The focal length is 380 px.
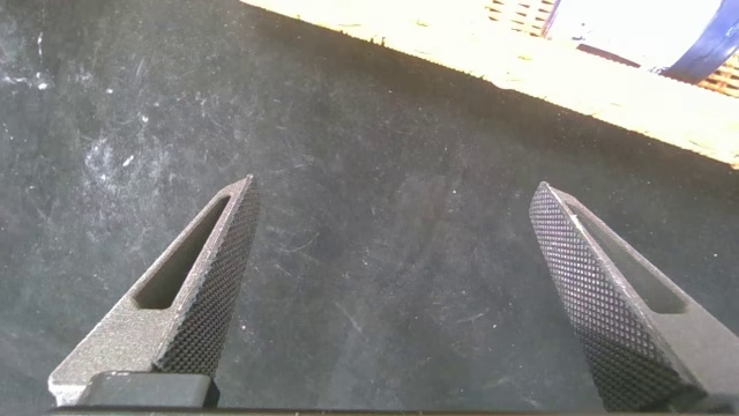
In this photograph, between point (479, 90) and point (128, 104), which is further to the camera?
point (128, 104)

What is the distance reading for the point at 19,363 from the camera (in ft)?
1.045

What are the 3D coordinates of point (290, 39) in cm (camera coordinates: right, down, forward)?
(-5.4, -12.1, 26.3)

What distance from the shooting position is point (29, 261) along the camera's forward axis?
313 mm

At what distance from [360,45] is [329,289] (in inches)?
6.66

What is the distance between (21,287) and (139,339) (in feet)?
1.126

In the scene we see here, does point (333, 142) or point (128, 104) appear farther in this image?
point (128, 104)

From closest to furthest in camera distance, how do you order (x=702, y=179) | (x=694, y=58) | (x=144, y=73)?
(x=694, y=58) < (x=702, y=179) < (x=144, y=73)

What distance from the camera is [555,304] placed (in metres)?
0.238

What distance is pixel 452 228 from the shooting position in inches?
9.76

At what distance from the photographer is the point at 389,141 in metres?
0.253

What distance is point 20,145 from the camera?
0.309m

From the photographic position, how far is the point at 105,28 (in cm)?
29.0

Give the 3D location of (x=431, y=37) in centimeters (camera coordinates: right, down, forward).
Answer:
(3.5, -9.6, 20.5)

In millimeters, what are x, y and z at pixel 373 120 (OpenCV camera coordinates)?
(4, -62, 255)

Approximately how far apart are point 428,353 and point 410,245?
74mm

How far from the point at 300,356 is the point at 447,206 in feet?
0.492

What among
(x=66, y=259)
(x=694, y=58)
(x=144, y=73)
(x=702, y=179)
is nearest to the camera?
(x=694, y=58)

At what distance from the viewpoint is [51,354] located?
0.312m

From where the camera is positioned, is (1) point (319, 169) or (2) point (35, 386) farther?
(2) point (35, 386)

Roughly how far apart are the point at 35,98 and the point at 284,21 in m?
0.222

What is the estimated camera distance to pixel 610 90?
183 millimetres

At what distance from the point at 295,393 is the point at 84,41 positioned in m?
0.318
